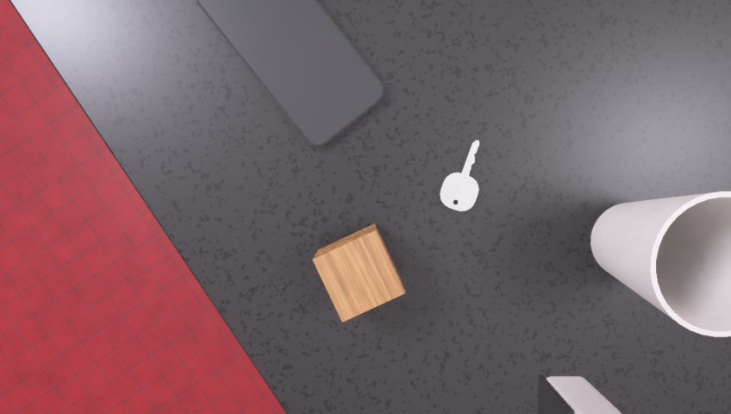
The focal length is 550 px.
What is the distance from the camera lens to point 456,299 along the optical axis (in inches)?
16.42

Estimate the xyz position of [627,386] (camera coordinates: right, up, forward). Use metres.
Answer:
(0.202, -0.139, 0.422)

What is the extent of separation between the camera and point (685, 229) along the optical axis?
1.263ft

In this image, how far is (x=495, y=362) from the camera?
42.0cm

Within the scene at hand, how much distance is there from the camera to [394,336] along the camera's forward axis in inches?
16.49

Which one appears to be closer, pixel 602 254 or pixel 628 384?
pixel 602 254

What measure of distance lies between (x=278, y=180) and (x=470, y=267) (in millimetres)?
159

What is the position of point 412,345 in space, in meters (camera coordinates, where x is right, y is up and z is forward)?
(0.036, -0.106, 0.419)

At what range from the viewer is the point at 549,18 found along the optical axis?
1.326 feet

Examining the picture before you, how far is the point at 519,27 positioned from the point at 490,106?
0.061 metres

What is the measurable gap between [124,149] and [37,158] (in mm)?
1020

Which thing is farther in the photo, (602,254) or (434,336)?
(434,336)

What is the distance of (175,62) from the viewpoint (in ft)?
1.330

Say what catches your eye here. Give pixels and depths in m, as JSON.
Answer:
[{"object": "cup", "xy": [679, 256], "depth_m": 0.392}, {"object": "cube", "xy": [358, 272], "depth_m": 0.368}, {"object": "key", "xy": [461, 185], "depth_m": 0.408}]

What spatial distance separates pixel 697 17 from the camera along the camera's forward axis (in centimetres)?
40.4

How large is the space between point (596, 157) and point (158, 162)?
12.95 inches

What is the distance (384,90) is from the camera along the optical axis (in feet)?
1.314
